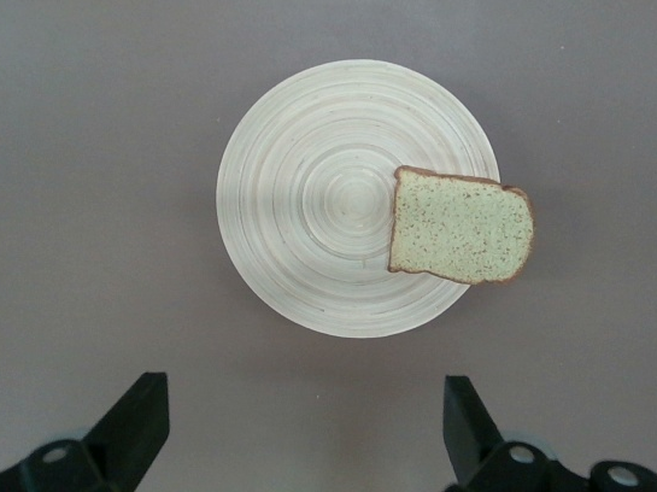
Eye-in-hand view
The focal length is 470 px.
Report the horizontal and vertical correction that brings the gripper in line with the bread. In inches, please. Digits only. Use signs: + is right and down. (5.4, -0.5)
How far ahead of the fingertips, in the direction they point, is the bread, in inches? Digits only. 12.2
Estimate the straight-line distance from the gripper tips to the plate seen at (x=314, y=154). In inches, please. Digits only. 14.2
